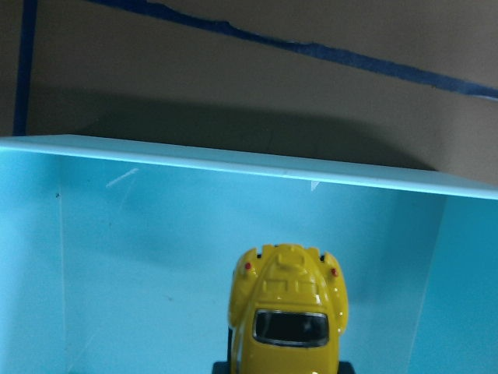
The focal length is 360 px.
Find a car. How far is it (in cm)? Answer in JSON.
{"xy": [288, 309], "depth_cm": 12.7}
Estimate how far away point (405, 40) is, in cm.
25.4
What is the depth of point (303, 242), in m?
0.286
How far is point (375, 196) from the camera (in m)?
0.276
